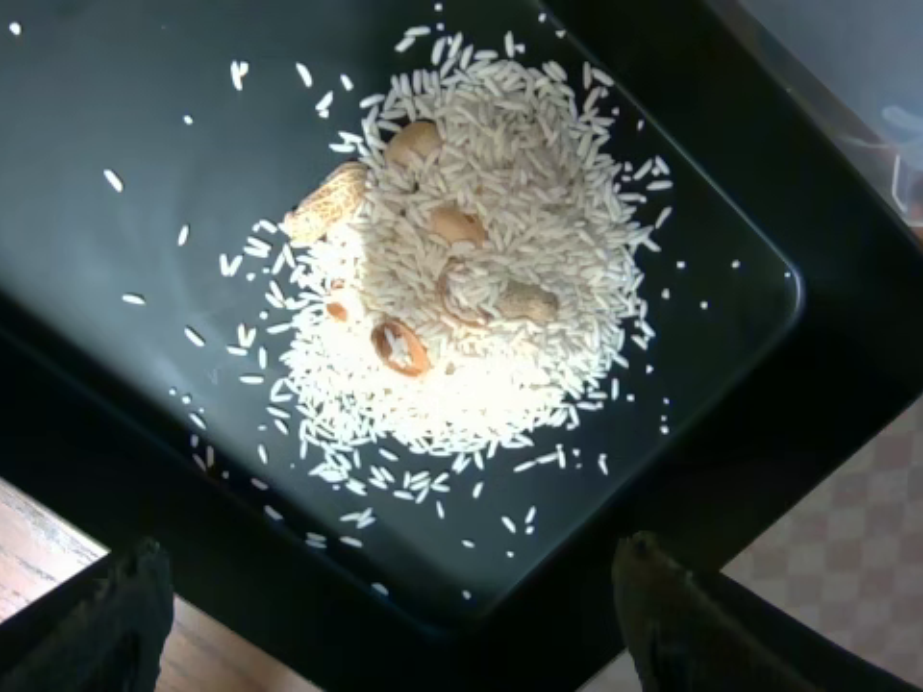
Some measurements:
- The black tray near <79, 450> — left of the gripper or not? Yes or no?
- yes
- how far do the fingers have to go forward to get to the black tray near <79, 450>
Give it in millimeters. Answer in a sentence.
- The approach depth from the fingertips to the black tray near <79, 450> is about 73 millimetres.
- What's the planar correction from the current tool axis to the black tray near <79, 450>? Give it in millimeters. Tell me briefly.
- You'd move 86 millimetres to the left and 31 millimetres down.
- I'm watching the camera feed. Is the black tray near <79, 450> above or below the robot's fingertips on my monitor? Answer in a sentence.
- The black tray near <79, 450> appears above the robot's fingertips in the image.
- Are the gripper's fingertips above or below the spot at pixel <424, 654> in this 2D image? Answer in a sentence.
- In the 2D image, the gripper's fingertips are above the spot at pixel <424, 654>.
